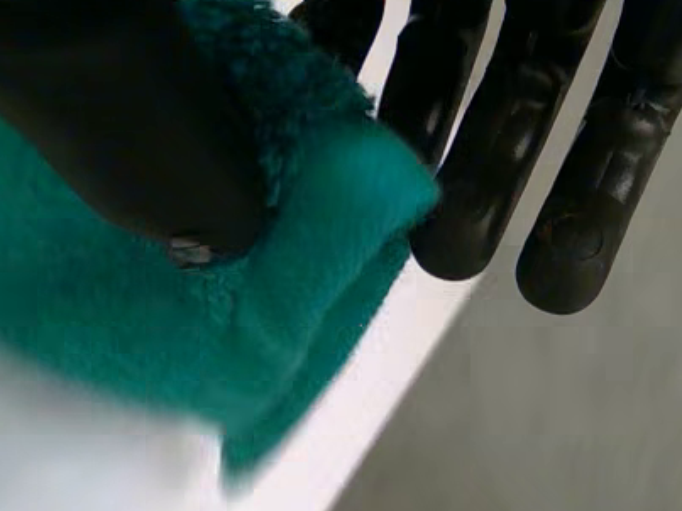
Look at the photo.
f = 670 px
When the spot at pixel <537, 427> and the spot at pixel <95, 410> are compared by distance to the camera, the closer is the spot at pixel <95, 410>.
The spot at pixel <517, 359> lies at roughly 701 mm from the camera.
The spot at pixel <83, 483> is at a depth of 221 mm.
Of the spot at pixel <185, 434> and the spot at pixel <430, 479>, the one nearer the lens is the spot at pixel <185, 434>.
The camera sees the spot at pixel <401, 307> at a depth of 455 mm.
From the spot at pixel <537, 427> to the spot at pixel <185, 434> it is 546 mm.
